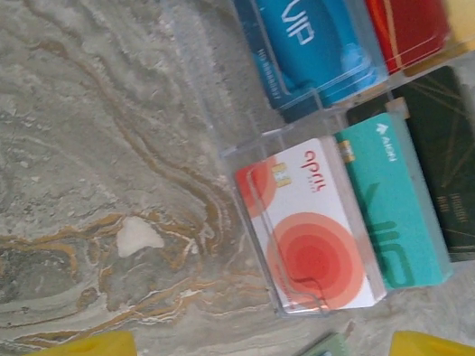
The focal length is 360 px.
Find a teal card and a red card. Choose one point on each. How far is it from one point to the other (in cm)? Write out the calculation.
Teal card: pixel (376, 146), depth ~ 16.4 cm
Red card: pixel (412, 27), depth ~ 15.8 cm
Difference in the image plane ~ 5.5 cm
Depth difference = 16.4 - 15.8 = 0.6 cm
Total distance = sqrt(difference in the image plane**2 + depth difference**2) = sqrt(5.5**2 + 0.6**2) = 5.5 cm
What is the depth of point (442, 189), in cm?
16.4
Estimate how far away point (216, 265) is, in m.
0.186
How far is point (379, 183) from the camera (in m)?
0.166
